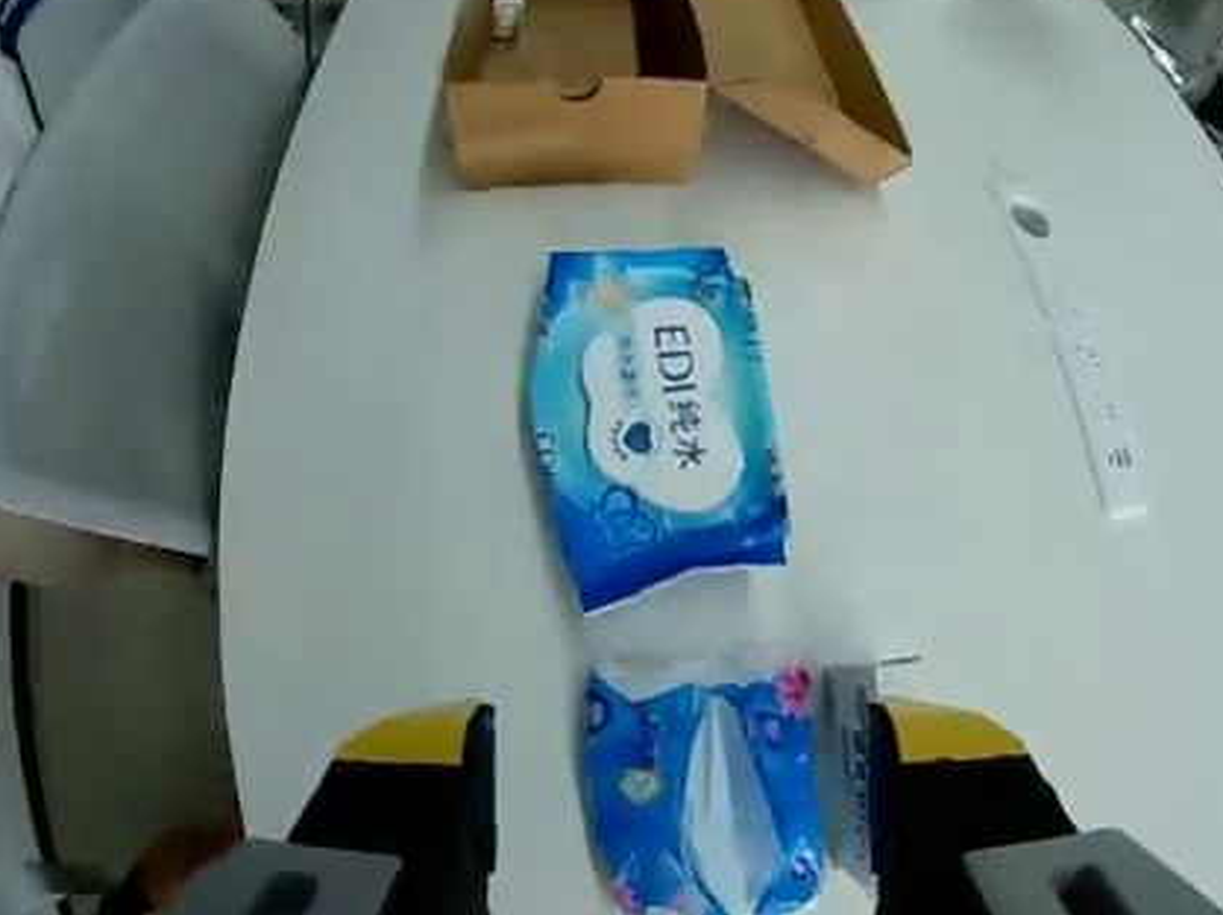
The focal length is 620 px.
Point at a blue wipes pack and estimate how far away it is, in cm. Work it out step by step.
Position in the image: (649, 388)
Edge pixels: (534, 439), (768, 395)
Apparent size = sqrt((768 - 534)^2 + (439 - 395)^2) = 238 px
Real size: about 11.8 cm
Depth = focal length * real size / apparent size = 620 * 11.8 / 238 = 30.7 cm
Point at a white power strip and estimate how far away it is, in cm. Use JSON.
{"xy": [1045, 244], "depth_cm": 44.0}
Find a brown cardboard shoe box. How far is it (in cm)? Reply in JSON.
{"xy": [661, 7], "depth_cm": 41.9}
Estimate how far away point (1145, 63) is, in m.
0.668
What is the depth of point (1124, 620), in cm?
34.0
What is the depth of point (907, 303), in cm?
39.2
